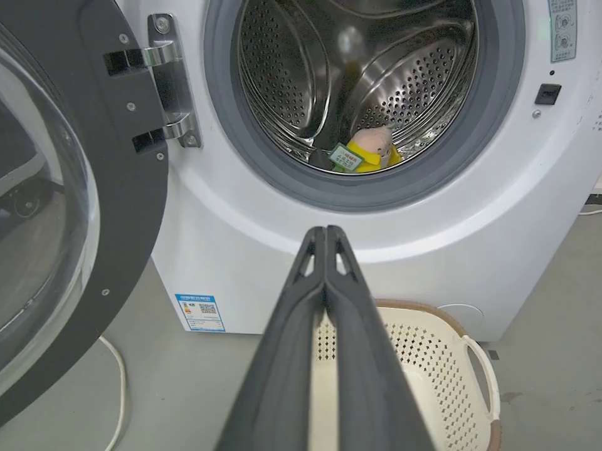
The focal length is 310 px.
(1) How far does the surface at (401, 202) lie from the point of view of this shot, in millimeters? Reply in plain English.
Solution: The estimated depth of the surface at (401, 202) from the camera is 406 mm.
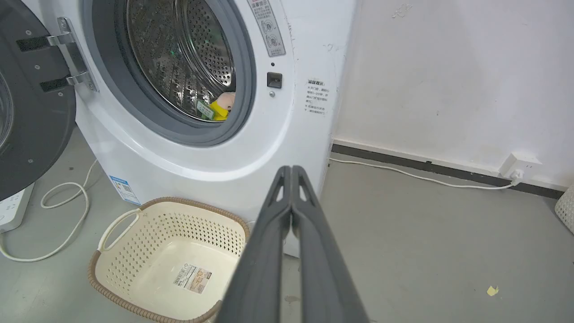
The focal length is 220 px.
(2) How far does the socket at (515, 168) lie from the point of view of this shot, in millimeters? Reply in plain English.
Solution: The estimated depth of the socket at (515, 168) from the camera is 754 mm.
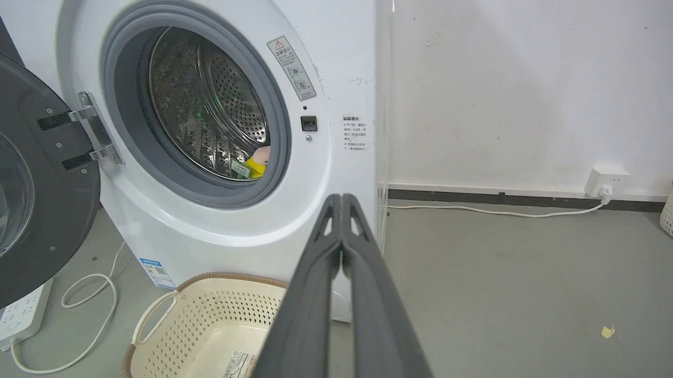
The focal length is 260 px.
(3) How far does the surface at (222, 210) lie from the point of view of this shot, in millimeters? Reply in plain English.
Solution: The estimated depth of the surface at (222, 210) from the camera is 504 mm.
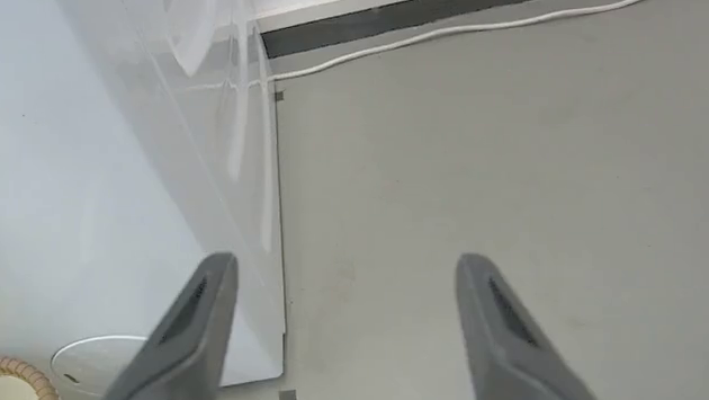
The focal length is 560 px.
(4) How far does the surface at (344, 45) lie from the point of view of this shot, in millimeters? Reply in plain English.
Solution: The estimated depth of the surface at (344, 45) from the camera is 824 mm.
